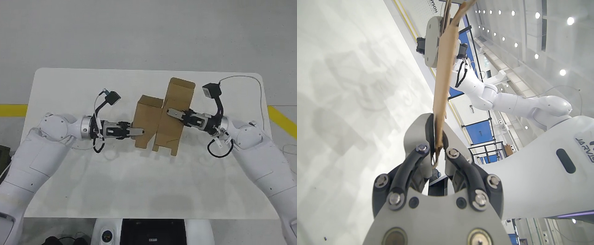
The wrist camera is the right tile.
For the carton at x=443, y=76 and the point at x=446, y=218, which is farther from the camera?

The carton at x=443, y=76 is the more distant one.

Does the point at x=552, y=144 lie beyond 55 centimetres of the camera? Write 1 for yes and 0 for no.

0

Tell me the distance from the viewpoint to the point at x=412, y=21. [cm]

Estimated at 225.1 centimetres.

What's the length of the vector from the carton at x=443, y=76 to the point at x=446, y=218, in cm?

Best guess: 9.7 centimetres.

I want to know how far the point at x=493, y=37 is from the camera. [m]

The depth is 5.666 metres.

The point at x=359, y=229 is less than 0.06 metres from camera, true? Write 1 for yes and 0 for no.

0

